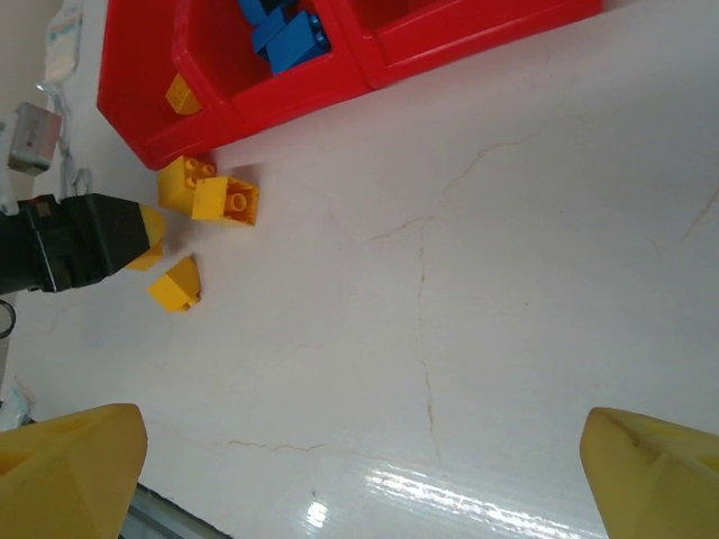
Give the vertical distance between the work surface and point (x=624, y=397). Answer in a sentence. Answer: Relative to the work surface, the height of point (x=624, y=397) is 0.000 metres.
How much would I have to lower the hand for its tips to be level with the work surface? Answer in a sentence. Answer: The fingertips are 0.144 metres off the work surface.
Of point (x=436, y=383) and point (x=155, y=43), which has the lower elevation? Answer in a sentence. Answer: Of point (x=436, y=383) and point (x=155, y=43), point (x=436, y=383) is lower.
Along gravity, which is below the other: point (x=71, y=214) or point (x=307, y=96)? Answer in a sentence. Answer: Of point (x=71, y=214) and point (x=307, y=96), point (x=307, y=96) is lower.
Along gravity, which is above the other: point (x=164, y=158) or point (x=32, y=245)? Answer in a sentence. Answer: The one that's higher is point (x=32, y=245).
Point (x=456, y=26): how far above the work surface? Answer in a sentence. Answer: Point (x=456, y=26) is 0.037 metres above the work surface.
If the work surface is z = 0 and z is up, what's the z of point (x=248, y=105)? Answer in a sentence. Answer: Point (x=248, y=105) is 0.041 metres above the work surface.
